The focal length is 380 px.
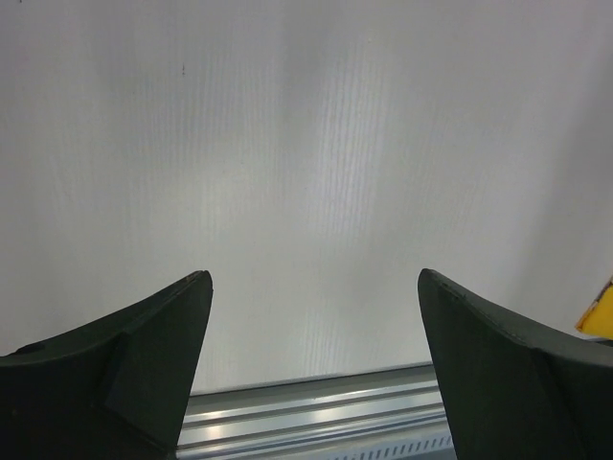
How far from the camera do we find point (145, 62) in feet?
0.72

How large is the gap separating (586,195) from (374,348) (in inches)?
9.92

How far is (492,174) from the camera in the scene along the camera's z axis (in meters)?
0.32

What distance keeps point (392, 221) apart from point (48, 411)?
27.6 cm

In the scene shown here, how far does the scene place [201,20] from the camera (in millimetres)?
218

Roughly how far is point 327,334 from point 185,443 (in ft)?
0.59

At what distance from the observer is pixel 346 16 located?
0.24 m

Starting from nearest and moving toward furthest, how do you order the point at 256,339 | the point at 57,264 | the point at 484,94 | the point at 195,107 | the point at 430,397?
the point at 195,107
the point at 57,264
the point at 484,94
the point at 256,339
the point at 430,397

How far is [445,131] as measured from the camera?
288mm

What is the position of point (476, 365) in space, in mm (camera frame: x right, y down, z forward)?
(42, 34, 94)

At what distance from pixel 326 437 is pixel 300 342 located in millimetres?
150

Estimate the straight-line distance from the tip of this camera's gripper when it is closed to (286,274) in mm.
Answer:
162

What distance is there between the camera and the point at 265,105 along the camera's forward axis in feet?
0.81

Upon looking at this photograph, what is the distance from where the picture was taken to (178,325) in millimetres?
113

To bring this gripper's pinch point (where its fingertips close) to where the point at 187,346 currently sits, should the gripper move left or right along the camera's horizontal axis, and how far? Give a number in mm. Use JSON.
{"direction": "left", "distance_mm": 41}

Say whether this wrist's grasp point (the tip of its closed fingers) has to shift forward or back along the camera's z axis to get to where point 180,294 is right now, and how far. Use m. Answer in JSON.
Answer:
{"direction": "back", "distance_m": 0.034}

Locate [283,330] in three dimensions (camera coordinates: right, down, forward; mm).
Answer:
(-25, 89, 335)

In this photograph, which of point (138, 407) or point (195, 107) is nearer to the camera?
point (138, 407)

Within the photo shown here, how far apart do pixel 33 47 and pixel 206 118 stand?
0.320 feet

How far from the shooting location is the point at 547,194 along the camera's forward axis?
1.120 feet

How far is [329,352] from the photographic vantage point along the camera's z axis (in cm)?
36.1

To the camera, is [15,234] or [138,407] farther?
[15,234]

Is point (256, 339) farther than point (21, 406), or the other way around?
point (256, 339)

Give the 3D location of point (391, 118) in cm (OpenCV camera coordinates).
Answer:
(5.8, -8.2, 27.2)

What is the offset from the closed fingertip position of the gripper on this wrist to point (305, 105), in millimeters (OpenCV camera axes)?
(-5, -104, 104)

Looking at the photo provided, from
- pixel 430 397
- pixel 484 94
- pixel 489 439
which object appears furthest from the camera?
pixel 430 397

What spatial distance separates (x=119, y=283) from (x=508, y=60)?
0.33 meters
